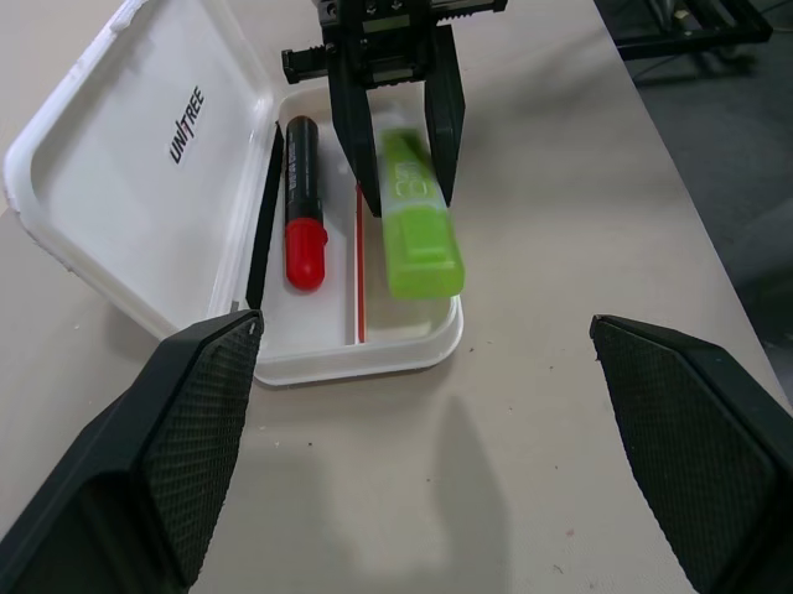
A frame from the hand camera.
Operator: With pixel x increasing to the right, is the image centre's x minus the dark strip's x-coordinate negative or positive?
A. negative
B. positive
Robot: B.
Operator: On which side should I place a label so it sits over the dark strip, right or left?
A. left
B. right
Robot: A.
